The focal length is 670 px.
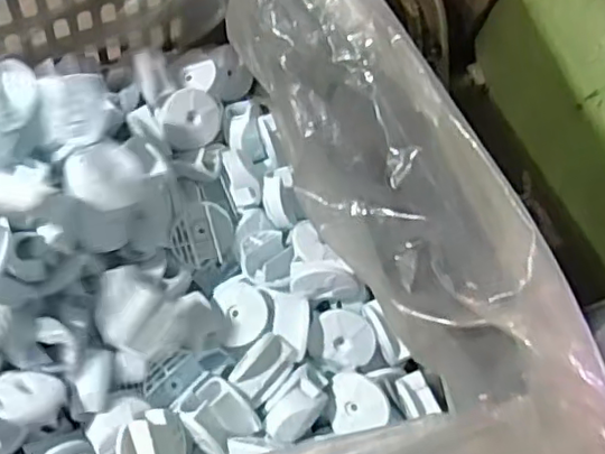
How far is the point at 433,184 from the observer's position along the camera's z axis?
1.290 feet

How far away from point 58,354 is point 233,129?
0.743ft

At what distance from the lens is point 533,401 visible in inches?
13.50

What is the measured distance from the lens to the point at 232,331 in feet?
1.609

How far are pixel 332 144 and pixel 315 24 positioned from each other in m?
0.074

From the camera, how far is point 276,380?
1.526 ft

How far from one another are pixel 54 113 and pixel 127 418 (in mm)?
206

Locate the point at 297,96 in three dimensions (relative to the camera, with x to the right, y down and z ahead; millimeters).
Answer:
(-5, -79, 413)

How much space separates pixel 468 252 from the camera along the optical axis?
14.98 inches

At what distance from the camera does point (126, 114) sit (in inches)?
20.47

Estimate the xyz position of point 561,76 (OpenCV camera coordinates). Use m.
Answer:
(0.152, -0.091, 0.440)

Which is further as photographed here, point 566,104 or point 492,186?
point 566,104

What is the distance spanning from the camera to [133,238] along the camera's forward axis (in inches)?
18.64

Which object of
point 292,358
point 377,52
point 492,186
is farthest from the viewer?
point 292,358

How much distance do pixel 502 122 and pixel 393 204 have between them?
155 millimetres

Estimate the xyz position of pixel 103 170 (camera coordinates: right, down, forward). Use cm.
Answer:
(-13.2, -3.7, 42.9)

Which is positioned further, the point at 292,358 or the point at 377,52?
the point at 292,358

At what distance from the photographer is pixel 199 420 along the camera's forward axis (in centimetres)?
43.5

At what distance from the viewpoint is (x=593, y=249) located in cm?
45.9

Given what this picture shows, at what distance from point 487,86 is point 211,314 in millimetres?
258

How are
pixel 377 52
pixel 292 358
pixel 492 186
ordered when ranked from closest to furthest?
pixel 492 186 → pixel 377 52 → pixel 292 358

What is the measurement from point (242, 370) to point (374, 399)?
0.089 metres
